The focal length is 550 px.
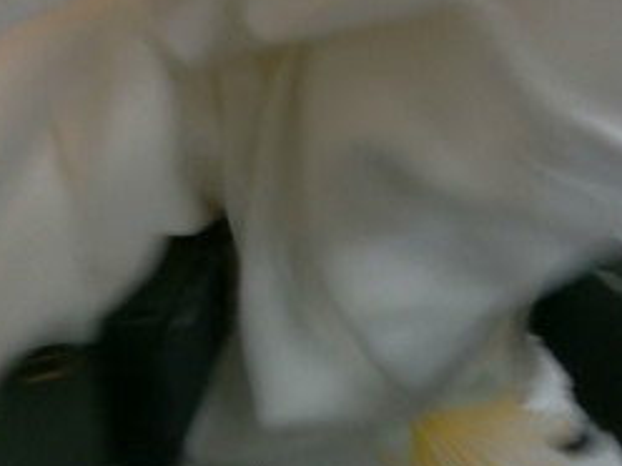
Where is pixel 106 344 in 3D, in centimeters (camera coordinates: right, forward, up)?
(-2.7, 7.4, -1.5)

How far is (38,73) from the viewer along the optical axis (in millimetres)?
93

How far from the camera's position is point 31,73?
0.092 m

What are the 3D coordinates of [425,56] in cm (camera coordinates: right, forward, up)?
(1.9, 8.8, 2.9)

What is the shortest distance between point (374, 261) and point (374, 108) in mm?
25

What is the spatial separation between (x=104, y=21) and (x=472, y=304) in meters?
0.081

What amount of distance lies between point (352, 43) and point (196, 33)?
2.8 centimetres

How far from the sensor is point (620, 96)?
0.266 feet

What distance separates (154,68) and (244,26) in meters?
0.018

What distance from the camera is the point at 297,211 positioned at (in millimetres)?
95

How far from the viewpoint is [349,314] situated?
9.2 centimetres

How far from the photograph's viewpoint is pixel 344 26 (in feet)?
0.293

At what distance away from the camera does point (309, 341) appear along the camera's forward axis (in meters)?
0.093

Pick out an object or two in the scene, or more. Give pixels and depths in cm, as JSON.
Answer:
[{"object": "white cloth", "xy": [372, 246], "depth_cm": 9.2}]

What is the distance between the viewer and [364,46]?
0.091m
